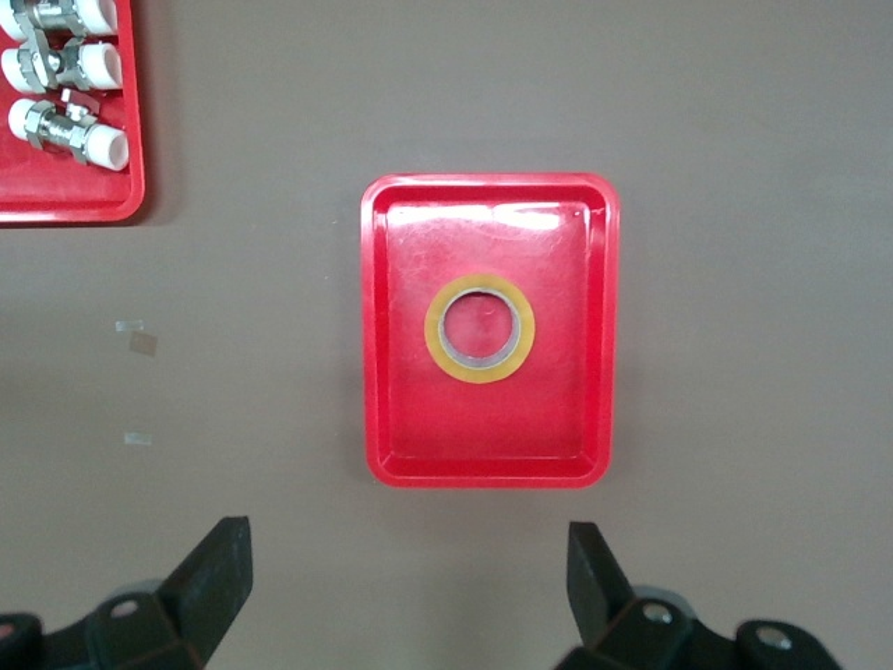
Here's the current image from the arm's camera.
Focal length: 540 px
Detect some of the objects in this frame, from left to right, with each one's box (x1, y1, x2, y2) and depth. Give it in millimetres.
- red plastic tray: [0, 0, 145, 226]; 579 mm
- metal valve: [0, 32, 123, 94]; 511 mm
- metal valve: [8, 89, 130, 172]; 528 mm
- red plastic tray: [361, 173, 620, 487]; 584 mm
- yellow tape roll: [424, 274, 536, 384]; 559 mm

